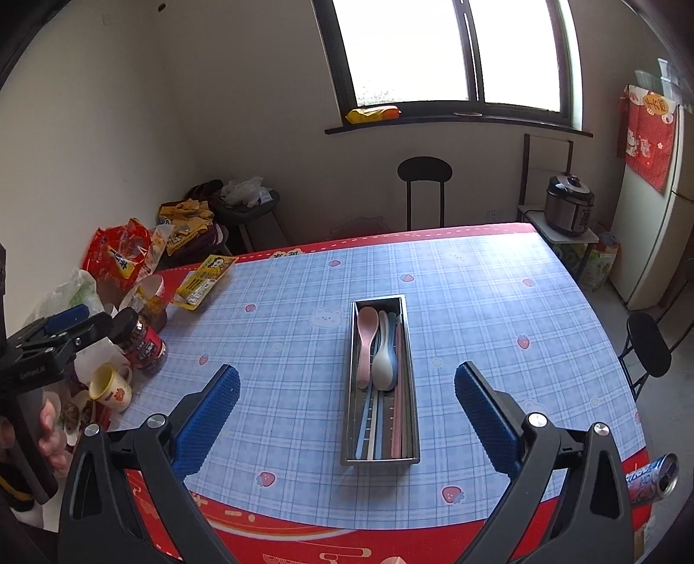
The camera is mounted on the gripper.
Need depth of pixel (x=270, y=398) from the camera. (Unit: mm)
403 mm
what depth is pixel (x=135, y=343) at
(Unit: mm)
423 mm
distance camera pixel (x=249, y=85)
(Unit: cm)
95.1 cm
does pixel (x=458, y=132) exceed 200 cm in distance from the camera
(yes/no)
no
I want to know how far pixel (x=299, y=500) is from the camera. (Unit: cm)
27.2 cm
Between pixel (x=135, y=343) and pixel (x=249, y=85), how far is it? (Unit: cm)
121.6 cm
